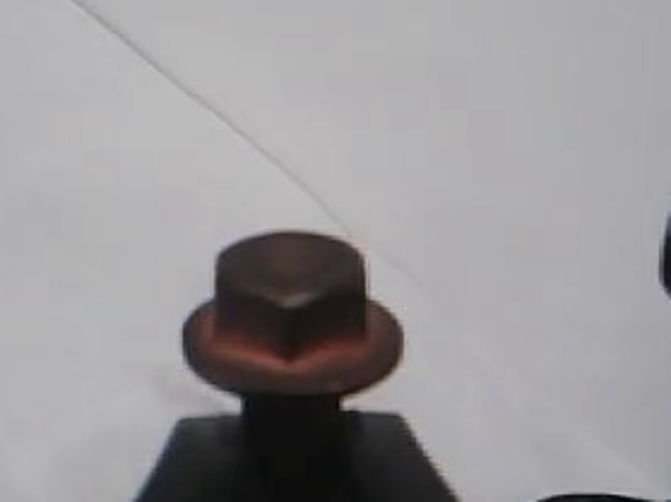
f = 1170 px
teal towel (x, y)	not in frame
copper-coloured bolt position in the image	(292, 320)
